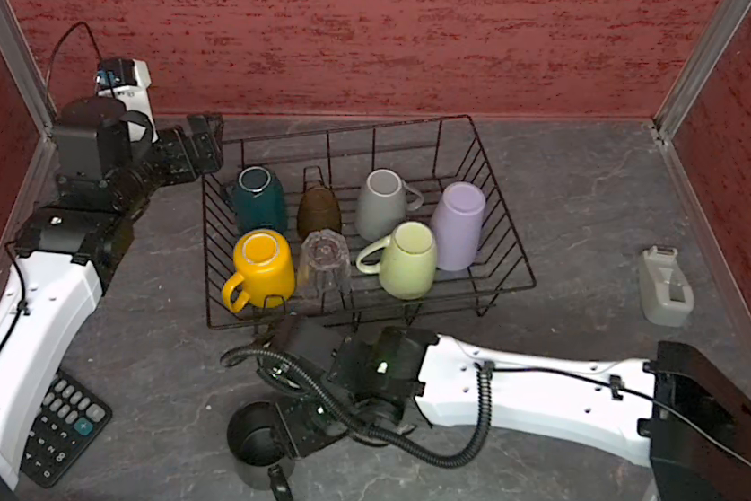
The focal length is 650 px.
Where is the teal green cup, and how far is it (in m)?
(257, 197), 0.951 m
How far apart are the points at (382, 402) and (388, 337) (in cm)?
6.0
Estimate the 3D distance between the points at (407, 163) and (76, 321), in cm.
74.4
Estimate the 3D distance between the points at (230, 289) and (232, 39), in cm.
46.4
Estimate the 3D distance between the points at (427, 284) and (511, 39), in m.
0.463
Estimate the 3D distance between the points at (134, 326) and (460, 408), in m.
0.586
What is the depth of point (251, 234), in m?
0.920
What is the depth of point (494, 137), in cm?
122.4
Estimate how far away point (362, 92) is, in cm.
123.0
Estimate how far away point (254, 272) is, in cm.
89.6
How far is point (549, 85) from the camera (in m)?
1.211
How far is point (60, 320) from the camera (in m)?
0.507
